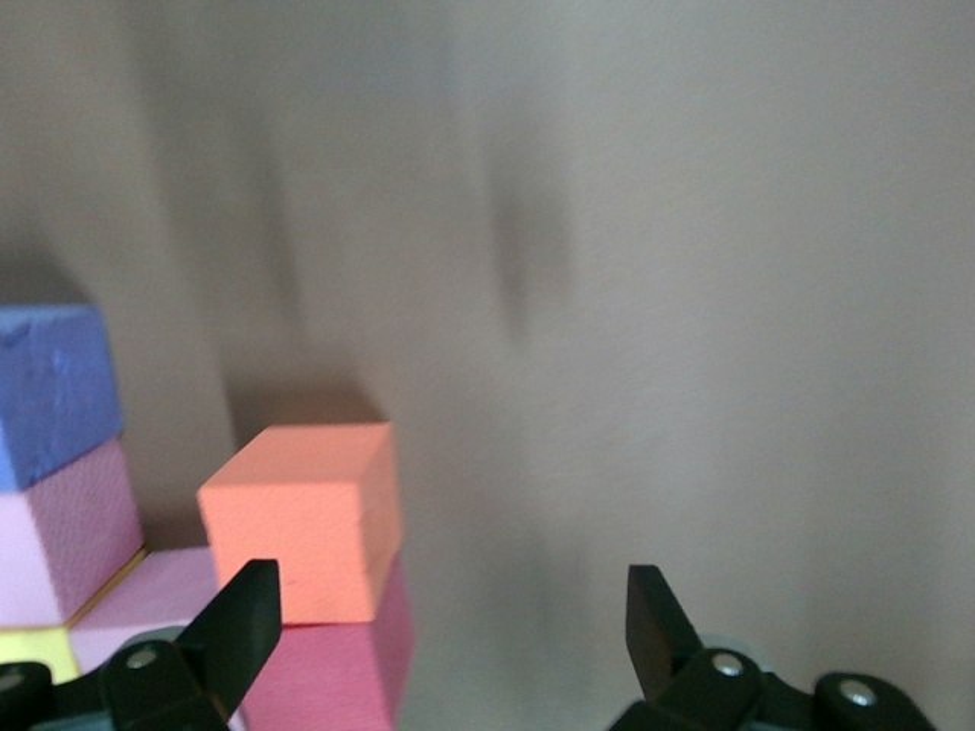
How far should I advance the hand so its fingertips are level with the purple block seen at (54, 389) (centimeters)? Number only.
7.4
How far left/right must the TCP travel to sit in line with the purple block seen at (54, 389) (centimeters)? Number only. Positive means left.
16.5
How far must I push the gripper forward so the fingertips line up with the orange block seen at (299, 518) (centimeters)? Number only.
5.2
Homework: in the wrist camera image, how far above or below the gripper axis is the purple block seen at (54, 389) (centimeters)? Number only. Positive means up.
4.9
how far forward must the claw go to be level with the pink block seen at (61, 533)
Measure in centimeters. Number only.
7.1
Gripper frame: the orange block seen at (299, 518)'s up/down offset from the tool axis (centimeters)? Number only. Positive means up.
0.4
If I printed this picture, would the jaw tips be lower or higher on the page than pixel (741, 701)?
higher
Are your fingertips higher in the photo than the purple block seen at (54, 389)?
no
